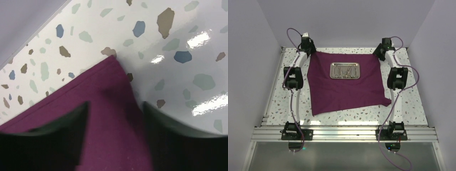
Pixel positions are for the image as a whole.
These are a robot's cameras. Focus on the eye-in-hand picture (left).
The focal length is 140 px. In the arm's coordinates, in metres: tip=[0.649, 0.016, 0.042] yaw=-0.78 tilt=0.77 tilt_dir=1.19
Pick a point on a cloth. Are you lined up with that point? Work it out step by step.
Cloth: pixel (89, 89)
Going straight down, the gripper lands at: (122, 99)
Offset right in the picture: about -0.044 m
Offset up in the picture: about 0.009 m
Picture right, in the arm's axes = (cos(yaw), sin(yaw)) = (cos(-0.78), sin(-0.78)) = (0.711, -0.703)
Picture up, in the arm's axes = (-sin(yaw), cos(yaw)) = (0.703, 0.711)
Move = offset right * picture right + offset up * picture up = -0.044 * (0.711, -0.703) + 0.009 * (0.703, 0.711) = (-0.025, 0.037) m
Target = tip + move = (0.649, 0.016) + (-0.025, 0.037) = (0.624, 0.053) m
Length of the move = sqrt((-0.025)^2 + 0.037^2) = 0.045 m
Lined up (within 0.02 m)? 0.045 >= 0.02, so no
